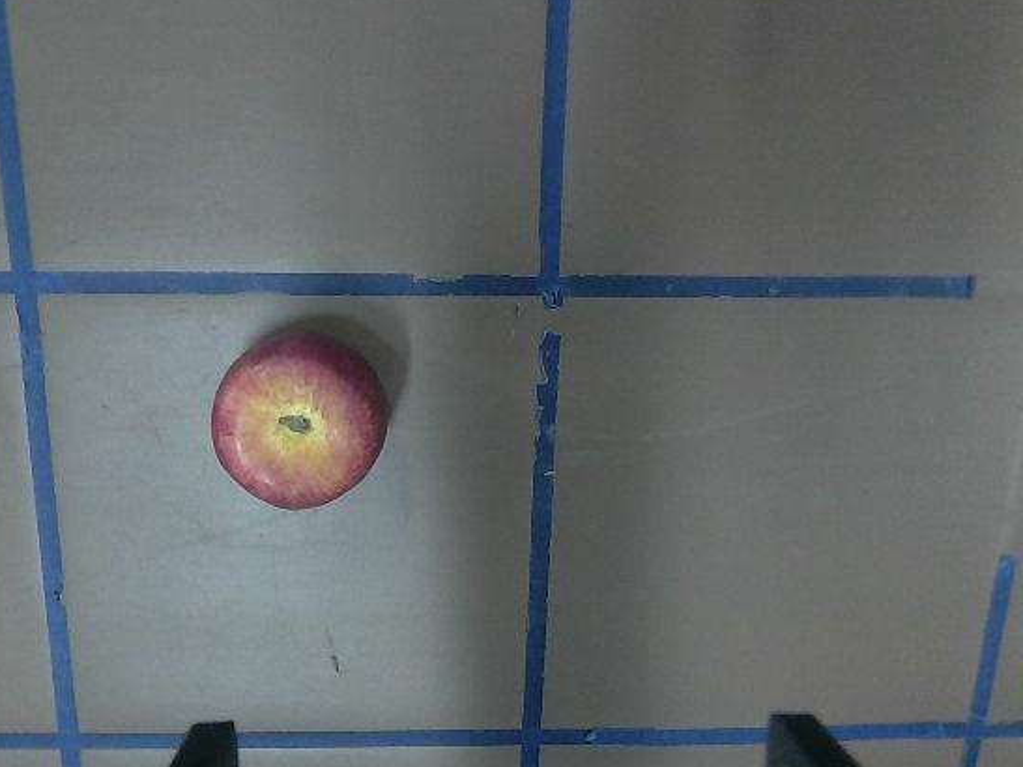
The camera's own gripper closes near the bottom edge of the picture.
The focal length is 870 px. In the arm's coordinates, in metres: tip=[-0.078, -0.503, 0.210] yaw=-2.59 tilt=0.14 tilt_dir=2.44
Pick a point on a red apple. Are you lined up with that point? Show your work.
Red apple: at (302, 403)
Going straight down, the gripper lands at: (435, 415)
Error right in the image ≈ -0.056 m
Error up in the image ≈ 0.020 m
Image right, in the arm's axes = (cos(yaw), sin(yaw)) = (cos(-2.59), sin(-2.59)) = (-0.852, -0.524)
Image up, in the arm's axes = (-sin(yaw), cos(yaw)) = (0.524, -0.852)
Move = error right * image right + error up * image up = -0.056 * (-0.852, -0.524) + 0.020 * (0.524, -0.852) = (0.058, 0.012) m
New position = tip + move = (-0.078, -0.503) + (0.058, 0.012) = (-0.020, -0.491) m
Length of the move = sqrt(0.058^2 + 0.012^2) = 0.059 m
Lined up (within 0.02 m)? 0.059 >= 0.02, so no
